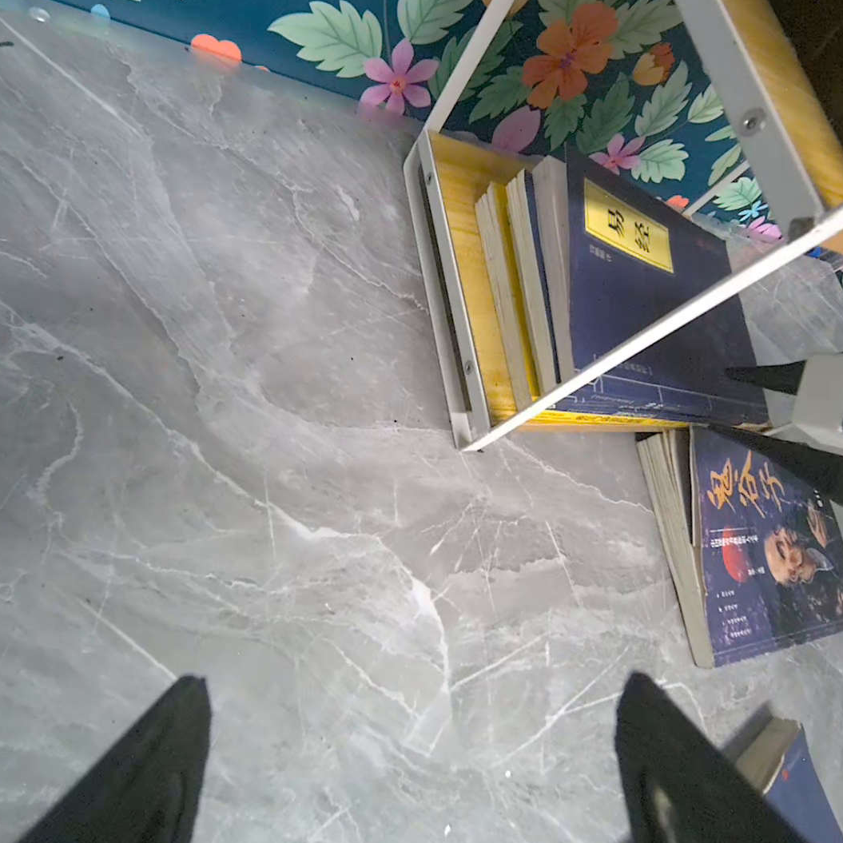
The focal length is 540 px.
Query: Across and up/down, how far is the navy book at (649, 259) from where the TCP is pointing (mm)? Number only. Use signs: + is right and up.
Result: (147, 12)
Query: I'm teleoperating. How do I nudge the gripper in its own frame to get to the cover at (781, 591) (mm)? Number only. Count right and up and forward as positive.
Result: (277, -213, 234)
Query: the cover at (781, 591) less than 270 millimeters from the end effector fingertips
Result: Nope.
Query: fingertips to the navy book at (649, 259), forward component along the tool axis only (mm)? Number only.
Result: 269
